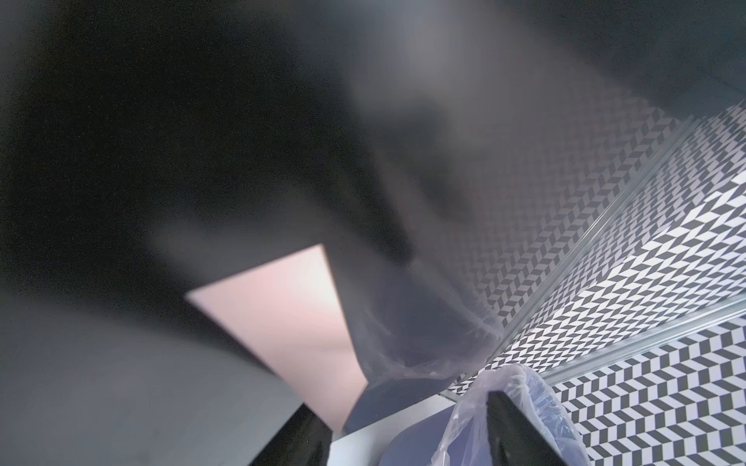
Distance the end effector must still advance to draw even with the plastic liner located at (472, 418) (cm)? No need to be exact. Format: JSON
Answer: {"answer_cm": 13}
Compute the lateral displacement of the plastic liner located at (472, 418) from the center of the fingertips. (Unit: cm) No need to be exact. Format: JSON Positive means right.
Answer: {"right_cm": 10}
